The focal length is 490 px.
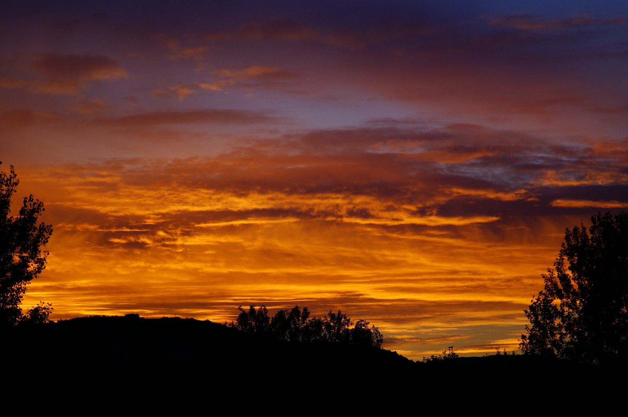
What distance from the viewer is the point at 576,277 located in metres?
62.2

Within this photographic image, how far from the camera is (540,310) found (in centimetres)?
6378

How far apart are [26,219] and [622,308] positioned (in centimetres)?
6781

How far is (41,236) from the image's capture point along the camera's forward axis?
5131 cm

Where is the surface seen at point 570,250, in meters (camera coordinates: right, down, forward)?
(33.55, 5.53, 63.44)

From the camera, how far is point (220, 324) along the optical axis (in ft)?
200

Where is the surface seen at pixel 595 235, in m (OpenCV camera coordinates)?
(36.07, 3.44, 62.12)

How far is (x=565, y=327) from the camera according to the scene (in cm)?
6112

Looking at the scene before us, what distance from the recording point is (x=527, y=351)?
209 ft

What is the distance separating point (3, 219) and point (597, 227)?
69692 mm

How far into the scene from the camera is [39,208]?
52281mm

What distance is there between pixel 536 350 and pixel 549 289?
26.9 ft

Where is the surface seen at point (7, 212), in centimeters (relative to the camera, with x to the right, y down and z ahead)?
(-3233, 47, 5112)

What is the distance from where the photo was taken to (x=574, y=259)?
63.0 meters

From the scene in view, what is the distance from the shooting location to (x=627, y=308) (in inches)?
2235

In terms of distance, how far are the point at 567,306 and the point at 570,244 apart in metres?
8.13
